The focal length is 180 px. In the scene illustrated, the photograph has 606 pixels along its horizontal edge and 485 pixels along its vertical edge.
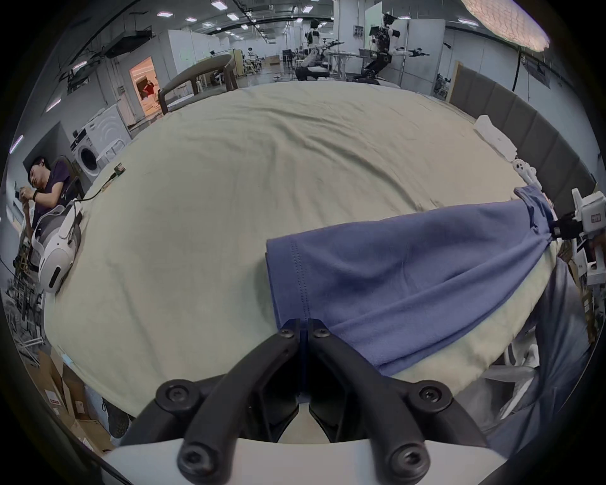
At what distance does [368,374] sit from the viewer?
54mm

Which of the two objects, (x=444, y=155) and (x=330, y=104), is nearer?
(x=444, y=155)

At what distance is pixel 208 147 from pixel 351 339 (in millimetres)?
362

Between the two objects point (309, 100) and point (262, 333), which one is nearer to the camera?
point (262, 333)

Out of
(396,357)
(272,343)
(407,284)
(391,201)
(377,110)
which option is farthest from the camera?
(377,110)

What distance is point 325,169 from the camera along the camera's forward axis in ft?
0.71

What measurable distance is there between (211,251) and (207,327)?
0.07 metres

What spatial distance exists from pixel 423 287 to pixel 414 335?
44mm

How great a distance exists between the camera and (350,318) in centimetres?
12.3

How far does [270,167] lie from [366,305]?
0.20m

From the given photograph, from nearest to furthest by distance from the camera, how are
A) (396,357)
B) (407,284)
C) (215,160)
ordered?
(396,357) < (407,284) < (215,160)

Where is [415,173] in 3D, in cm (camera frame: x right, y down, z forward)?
(16.6, -10.3, 21.9)

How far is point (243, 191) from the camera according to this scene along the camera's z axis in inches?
7.81

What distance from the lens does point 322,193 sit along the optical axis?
0.639 feet

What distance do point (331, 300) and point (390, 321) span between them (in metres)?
0.05

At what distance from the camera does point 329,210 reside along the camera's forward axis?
0.18 metres

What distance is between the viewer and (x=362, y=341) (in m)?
0.11

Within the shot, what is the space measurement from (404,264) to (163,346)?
0.740ft

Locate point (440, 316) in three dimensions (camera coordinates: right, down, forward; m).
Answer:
(0.119, 0.064, 0.118)

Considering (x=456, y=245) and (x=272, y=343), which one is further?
(x=456, y=245)

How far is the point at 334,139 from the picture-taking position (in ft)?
0.86

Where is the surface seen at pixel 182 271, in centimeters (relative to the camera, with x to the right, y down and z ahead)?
(-11.6, 2.8, 14.5)

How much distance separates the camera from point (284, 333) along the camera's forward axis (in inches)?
3.47
